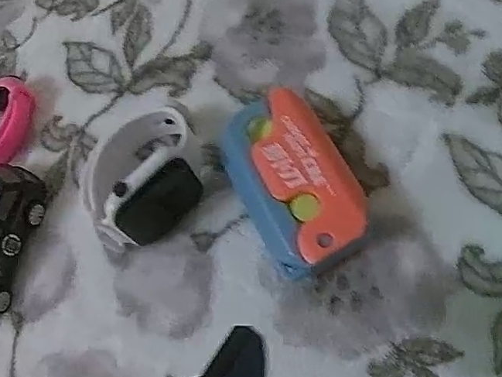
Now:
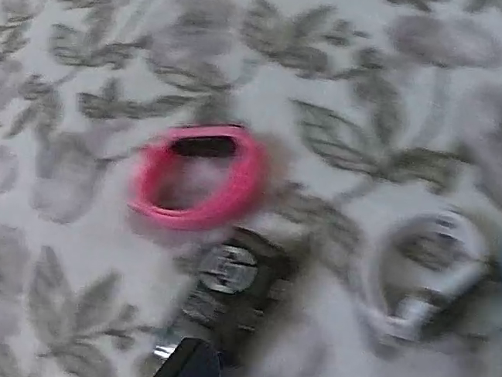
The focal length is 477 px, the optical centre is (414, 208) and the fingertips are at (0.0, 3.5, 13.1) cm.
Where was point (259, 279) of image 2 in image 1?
[3, 203]
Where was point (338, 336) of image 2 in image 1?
[81, 250]
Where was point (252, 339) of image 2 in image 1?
[19, 265]
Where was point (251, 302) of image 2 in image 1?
[0, 226]
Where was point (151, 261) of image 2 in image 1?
out of view
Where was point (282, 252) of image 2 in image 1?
[35, 179]
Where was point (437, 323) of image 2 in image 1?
[152, 220]
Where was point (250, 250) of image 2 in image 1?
out of view
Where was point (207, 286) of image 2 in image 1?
out of view
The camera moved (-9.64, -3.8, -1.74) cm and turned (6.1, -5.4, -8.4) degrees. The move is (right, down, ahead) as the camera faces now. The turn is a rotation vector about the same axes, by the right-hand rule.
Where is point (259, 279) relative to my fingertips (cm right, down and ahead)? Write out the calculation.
Match in image 1: (3, 203)
Lens distortion: too large to triangulate
Depth ~ 18.1 cm
Right of the camera ~ -6.1 cm
Down from the camera ~ 2.8 cm
From the fingertips = (right, down, depth) - fingertips = (-6.1, 2.8, 18.1) - (0.0, 3.5, 13.1) = (-6.1, -0.7, 5.0) cm
Would the fingertips close on that exact spot? no
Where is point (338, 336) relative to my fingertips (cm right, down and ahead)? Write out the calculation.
Match in image 1: (81, 250)
Lens distortion: too large to triangulate
Depth ~ 19.6 cm
Right of the camera ~ -3.2 cm
Down from the camera ~ 5.4 cm
From the fingertips = (right, down, depth) - fingertips = (-3.2, 5.4, 19.6) - (0.0, 3.5, 13.1) = (-3.2, 1.9, 6.5) cm
Would the fingertips close on that exact spot? no
